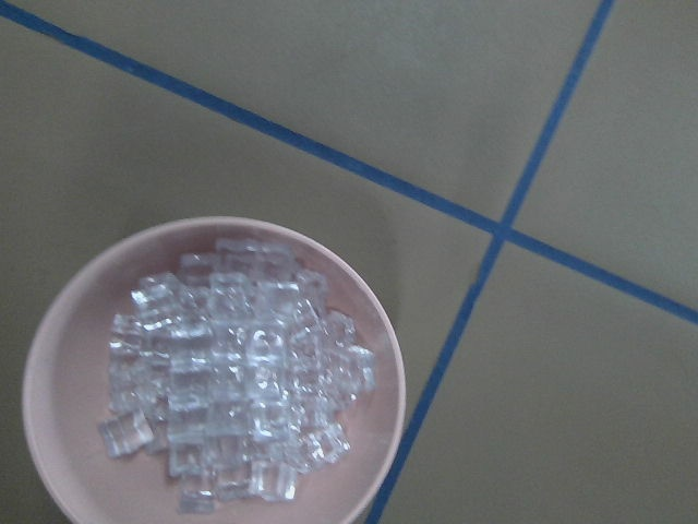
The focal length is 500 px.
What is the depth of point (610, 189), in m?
0.39
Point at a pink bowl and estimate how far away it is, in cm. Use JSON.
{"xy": [103, 490], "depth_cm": 29.7}
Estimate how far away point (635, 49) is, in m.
0.38
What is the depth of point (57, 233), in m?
0.35
